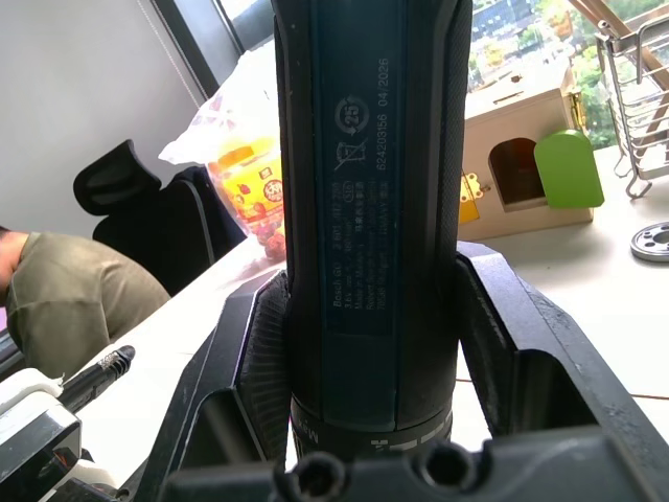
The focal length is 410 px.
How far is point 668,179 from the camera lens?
1.239 feet

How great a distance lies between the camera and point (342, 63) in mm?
65

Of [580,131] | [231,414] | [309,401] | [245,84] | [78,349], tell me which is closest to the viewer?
[231,414]

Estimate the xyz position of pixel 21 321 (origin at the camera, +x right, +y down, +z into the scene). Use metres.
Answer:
(-0.646, 0.153, 0.836)

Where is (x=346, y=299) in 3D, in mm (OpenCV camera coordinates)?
(2, 9, 75)

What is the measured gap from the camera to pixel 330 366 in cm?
7.9

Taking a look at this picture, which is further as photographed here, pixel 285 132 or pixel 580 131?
pixel 580 131

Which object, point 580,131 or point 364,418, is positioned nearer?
point 364,418

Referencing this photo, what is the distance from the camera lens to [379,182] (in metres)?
0.068

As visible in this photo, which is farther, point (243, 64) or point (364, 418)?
point (243, 64)

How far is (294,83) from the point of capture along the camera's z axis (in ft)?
0.222

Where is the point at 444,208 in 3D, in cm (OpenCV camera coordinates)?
(1.9, -0.7, 7.2)

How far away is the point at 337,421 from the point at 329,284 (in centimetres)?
3.0

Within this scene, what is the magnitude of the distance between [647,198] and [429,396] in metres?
0.398

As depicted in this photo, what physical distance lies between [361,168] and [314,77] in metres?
0.016

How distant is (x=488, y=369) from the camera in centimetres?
6.5

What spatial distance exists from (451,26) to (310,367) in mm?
65

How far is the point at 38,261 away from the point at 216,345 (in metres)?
1.032

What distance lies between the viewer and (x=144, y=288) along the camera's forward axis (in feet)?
3.163

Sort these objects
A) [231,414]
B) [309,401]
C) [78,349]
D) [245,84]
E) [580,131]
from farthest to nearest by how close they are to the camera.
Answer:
[78,349] > [245,84] > [580,131] > [309,401] > [231,414]

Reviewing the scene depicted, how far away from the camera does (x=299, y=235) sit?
0.244 feet

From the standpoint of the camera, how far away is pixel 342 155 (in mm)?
68

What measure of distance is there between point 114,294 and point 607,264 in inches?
35.72
